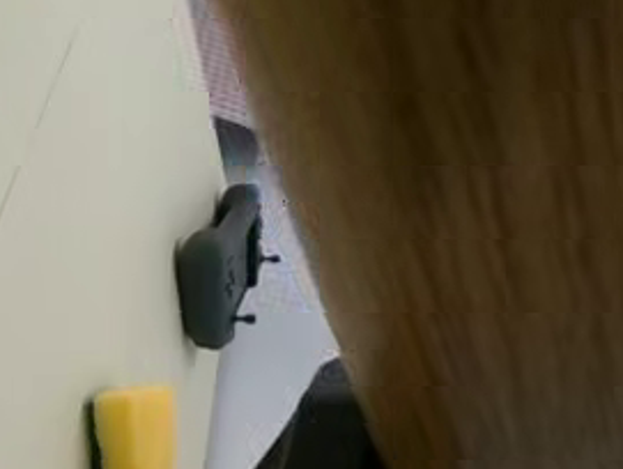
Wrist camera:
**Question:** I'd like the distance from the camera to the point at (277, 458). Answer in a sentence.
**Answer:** The camera sees the point at (277, 458) at a depth of 0.069 metres.

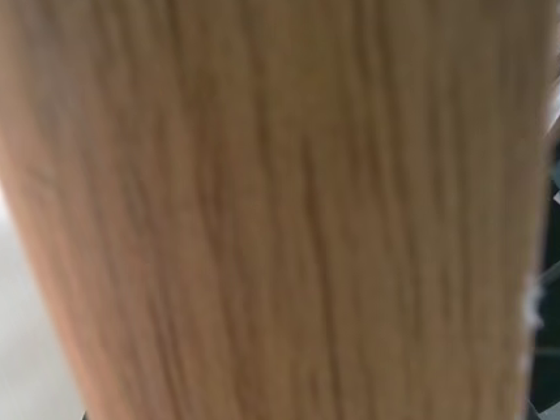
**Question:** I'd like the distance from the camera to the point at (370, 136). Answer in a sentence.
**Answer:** The camera sees the point at (370, 136) at a depth of 0.048 metres.

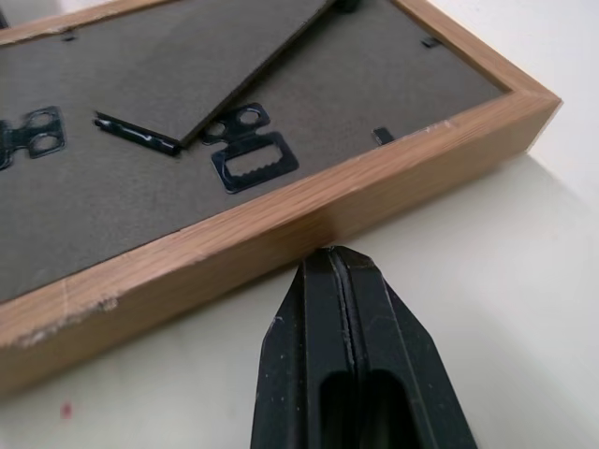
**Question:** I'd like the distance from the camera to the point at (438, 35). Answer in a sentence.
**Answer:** The camera sees the point at (438, 35) at a depth of 0.124 metres.

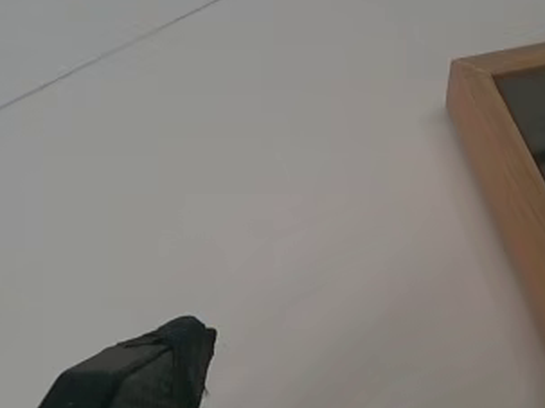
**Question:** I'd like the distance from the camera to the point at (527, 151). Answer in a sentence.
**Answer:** The camera sees the point at (527, 151) at a depth of 0.179 metres.

